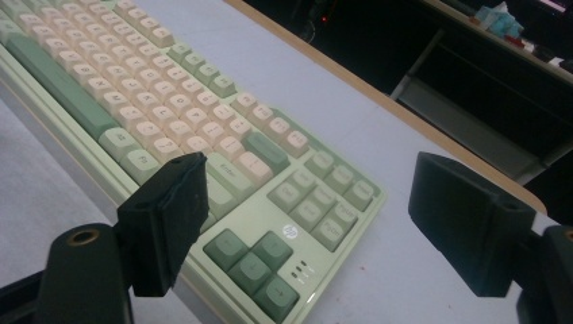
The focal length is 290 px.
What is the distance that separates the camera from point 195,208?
87mm

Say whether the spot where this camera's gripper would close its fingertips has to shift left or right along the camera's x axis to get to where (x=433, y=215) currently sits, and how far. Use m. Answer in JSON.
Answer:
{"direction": "right", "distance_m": 0.036}

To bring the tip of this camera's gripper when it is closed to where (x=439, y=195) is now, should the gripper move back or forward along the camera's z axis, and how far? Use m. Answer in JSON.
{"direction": "back", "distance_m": 0.026}

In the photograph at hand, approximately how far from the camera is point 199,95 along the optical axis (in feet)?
0.769

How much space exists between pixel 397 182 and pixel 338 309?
0.545 feet

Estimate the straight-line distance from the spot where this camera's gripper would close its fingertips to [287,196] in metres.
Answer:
0.090

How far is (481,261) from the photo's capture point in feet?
0.231

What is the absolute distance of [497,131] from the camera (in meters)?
1.398

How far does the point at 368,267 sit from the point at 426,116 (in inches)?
61.05

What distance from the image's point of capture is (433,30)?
1418mm

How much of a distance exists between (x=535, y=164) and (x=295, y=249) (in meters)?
1.660

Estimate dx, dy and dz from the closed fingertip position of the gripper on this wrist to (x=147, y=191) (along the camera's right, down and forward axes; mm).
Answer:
(-42, 4, -38)

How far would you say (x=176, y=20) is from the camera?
0.386 metres

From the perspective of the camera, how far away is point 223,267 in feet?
0.516

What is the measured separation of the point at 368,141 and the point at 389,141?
0.037 meters

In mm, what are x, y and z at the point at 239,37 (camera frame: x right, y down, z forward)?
(-61, -179, 415)

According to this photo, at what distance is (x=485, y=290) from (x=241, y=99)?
21.3cm

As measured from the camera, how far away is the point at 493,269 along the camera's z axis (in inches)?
2.70

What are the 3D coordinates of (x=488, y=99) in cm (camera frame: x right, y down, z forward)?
(97.9, -30.1, 137.6)

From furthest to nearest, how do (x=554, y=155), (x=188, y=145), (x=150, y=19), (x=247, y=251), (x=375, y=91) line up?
(x=554, y=155), (x=375, y=91), (x=150, y=19), (x=188, y=145), (x=247, y=251)

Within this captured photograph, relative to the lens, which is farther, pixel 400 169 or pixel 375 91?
pixel 375 91

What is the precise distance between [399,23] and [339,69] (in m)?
1.273

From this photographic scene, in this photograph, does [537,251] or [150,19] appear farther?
[150,19]

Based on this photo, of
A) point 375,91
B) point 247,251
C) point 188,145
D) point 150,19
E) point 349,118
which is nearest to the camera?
point 247,251

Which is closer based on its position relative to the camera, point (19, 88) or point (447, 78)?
point (19, 88)

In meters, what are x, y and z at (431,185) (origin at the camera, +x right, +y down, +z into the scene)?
(0.045, 0.007, 0.088)

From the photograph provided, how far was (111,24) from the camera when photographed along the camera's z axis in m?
0.262
